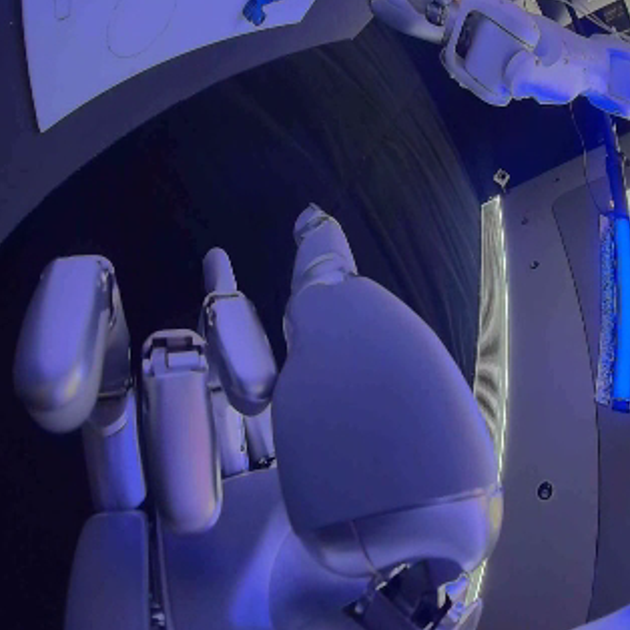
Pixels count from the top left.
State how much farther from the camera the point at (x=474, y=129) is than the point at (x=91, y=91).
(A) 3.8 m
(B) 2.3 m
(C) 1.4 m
B
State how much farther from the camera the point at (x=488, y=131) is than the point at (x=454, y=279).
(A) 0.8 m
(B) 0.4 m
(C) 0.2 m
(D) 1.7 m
A
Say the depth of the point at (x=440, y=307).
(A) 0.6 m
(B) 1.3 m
B
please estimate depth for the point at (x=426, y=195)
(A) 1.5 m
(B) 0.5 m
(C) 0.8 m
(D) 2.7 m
A
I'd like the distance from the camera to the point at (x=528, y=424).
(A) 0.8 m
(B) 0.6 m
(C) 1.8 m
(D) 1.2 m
D
